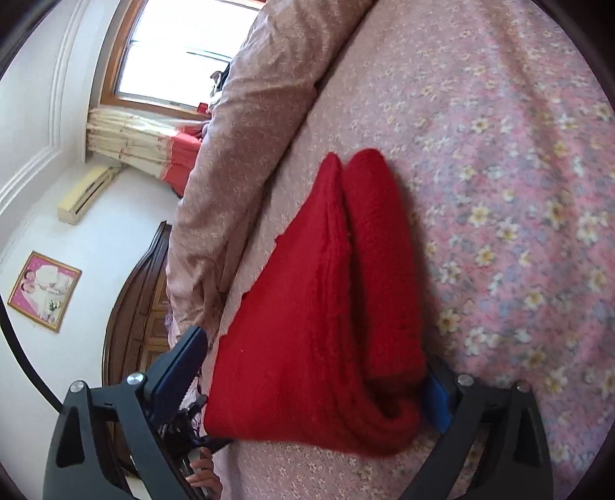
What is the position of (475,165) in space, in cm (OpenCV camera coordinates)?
(8.8, -4.8, 8.3)

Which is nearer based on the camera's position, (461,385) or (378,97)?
(461,385)

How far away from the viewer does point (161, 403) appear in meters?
0.065

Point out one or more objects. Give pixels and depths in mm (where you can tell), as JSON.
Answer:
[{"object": "dark wooden headboard", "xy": [135, 319], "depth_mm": 1329}, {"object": "beige quilt", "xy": [250, 135], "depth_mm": 328}, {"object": "air conditioner", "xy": [83, 198]}, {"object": "wood-framed window", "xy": [173, 50]}, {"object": "bed", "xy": [500, 154]}]

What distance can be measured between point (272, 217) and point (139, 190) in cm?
246.6

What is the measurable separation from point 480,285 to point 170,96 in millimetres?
2900

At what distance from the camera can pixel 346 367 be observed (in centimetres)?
8.8

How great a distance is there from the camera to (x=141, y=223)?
1.860 metres

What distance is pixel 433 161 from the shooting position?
11.1cm

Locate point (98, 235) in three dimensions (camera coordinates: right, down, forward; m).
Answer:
(-1.742, -0.240, 1.536)

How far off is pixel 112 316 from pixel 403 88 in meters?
1.819

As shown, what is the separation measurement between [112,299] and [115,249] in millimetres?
475

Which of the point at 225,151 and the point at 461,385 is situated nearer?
the point at 461,385

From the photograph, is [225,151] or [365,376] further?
[225,151]

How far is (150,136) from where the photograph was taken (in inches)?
70.36

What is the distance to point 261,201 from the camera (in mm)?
434

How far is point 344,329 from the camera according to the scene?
3.80 inches

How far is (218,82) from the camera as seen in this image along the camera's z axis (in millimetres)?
1579
